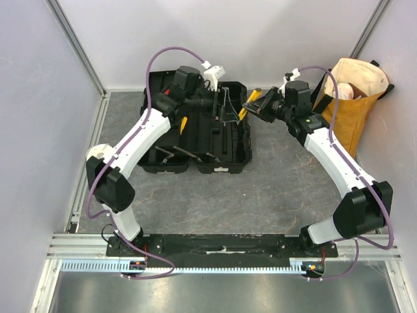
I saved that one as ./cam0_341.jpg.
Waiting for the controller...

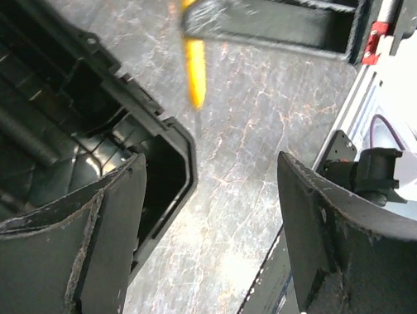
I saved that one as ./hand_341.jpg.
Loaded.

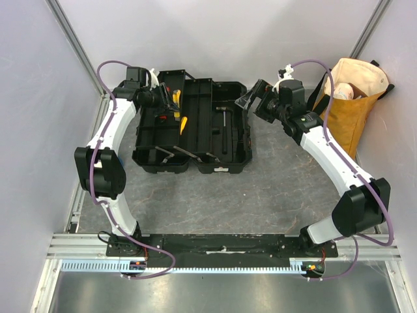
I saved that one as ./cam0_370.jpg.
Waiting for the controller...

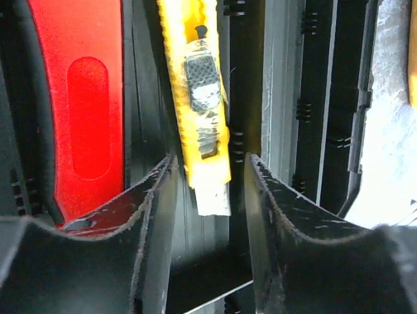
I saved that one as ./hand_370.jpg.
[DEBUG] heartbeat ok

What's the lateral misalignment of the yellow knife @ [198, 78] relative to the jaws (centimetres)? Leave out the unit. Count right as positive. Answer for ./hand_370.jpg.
-0.5
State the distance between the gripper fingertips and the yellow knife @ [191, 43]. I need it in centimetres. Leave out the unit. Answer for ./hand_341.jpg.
5.9
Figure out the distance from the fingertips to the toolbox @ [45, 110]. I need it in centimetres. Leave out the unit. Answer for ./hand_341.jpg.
28.8
